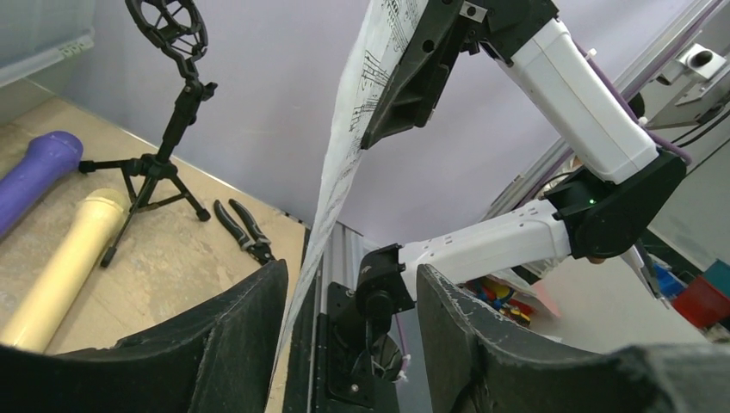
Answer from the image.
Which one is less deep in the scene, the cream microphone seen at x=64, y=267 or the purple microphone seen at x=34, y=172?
Closer: the cream microphone
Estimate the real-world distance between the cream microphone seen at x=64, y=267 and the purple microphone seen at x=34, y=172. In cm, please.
Straight line: 13.0 cm.
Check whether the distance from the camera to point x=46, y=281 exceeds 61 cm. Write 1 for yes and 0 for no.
0
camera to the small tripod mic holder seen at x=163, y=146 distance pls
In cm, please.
It's 42.5 cm away.
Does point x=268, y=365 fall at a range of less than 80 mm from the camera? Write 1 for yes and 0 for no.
0
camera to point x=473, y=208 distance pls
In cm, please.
I'd estimate 78.8 cm.
